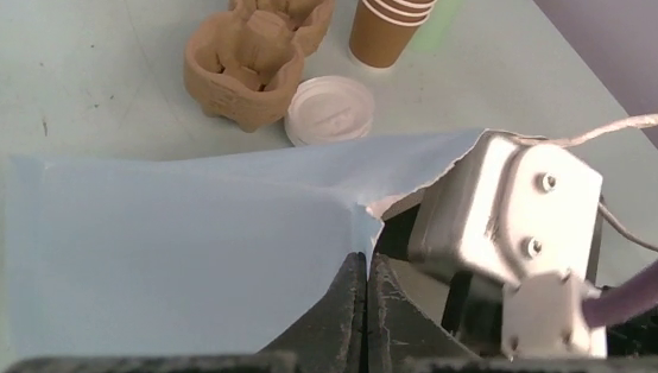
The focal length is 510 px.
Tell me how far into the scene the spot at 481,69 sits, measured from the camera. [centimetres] 73.2 centimeters
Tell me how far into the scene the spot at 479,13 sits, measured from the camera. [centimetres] 81.6 centimeters
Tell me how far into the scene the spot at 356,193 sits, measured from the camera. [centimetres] 15.9 centimeters
